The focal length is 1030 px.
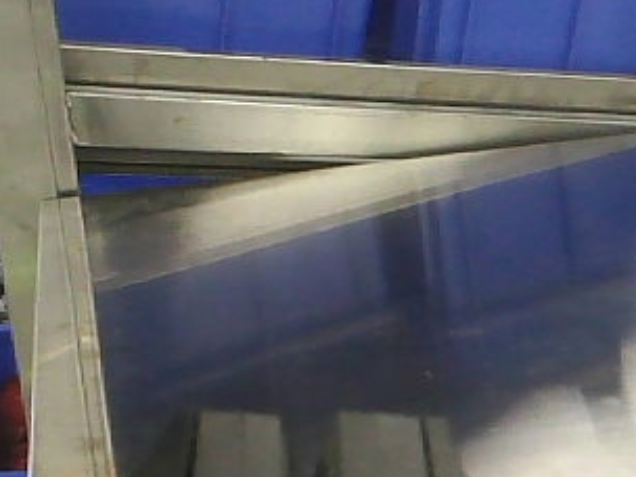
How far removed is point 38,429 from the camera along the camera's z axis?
17.02 inches

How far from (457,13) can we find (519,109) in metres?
0.093

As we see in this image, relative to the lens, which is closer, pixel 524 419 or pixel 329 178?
pixel 524 419

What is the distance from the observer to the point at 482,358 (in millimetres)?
481

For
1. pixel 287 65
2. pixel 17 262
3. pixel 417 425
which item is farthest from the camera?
pixel 287 65

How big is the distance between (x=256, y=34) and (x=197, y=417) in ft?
2.558

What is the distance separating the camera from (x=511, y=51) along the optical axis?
34.37 inches

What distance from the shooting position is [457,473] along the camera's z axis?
10.2cm

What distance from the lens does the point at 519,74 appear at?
0.846m

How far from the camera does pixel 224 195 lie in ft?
2.403

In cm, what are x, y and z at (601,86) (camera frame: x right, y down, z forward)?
(23.2, -12.4, 86.5)

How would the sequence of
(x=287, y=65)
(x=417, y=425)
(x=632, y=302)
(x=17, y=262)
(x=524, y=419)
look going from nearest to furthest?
(x=417, y=425) < (x=524, y=419) < (x=632, y=302) < (x=17, y=262) < (x=287, y=65)

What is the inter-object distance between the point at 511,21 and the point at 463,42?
0.044 metres

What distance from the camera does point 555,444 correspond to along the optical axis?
0.409 m

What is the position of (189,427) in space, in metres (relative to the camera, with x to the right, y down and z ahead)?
(-0.014, 0.020, 0.109)

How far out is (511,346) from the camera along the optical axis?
492mm

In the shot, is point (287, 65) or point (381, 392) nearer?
point (381, 392)

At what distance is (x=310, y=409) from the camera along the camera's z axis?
43.7cm

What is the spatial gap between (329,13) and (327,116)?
144 mm

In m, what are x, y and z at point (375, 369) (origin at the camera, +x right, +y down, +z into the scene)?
(0.026, 0.060, 0.471)

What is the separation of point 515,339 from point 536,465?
11.0cm

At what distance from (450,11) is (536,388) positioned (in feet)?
1.533

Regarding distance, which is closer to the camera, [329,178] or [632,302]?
[632,302]
